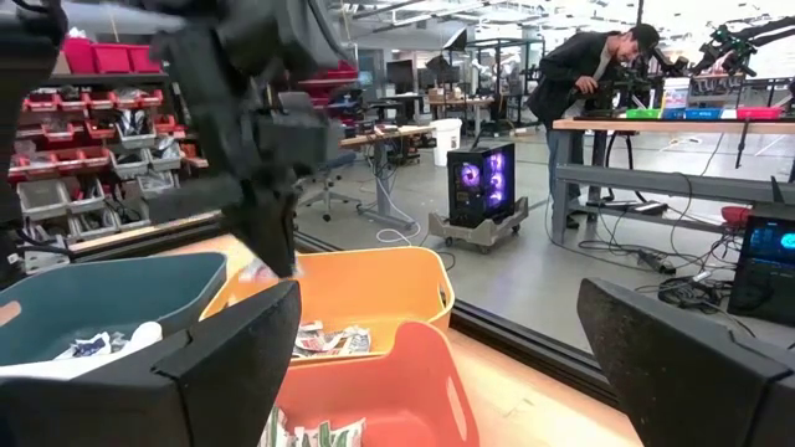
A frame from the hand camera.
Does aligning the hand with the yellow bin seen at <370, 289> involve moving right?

No.

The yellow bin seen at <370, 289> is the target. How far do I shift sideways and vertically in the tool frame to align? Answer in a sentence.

In the gripper frame, pointing the fingers straight at the yellow bin seen at <370, 289> calls for a shift of 4.1 cm left and 16.7 cm down.

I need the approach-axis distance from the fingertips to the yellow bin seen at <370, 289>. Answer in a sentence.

To be level with the yellow bin seen at <370, 289>, the gripper must still advance 29.5 cm.

